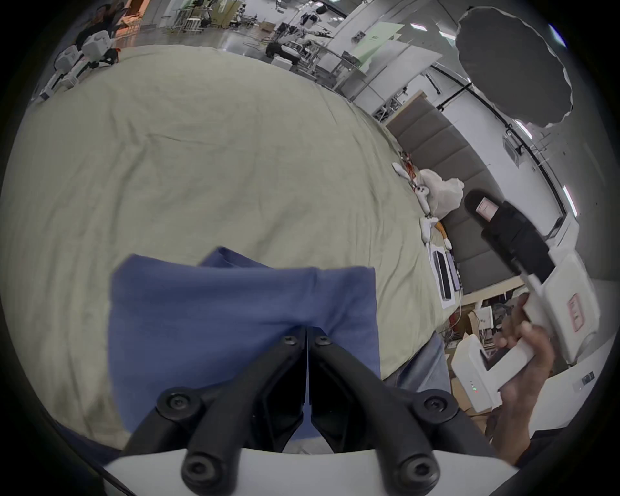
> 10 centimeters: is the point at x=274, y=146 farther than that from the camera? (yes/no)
yes
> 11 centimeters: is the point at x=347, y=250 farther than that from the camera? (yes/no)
yes
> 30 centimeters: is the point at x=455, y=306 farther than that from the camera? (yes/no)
yes
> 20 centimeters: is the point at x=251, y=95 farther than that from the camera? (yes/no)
yes
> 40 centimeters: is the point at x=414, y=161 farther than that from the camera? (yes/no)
yes
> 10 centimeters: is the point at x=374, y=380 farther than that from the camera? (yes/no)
no
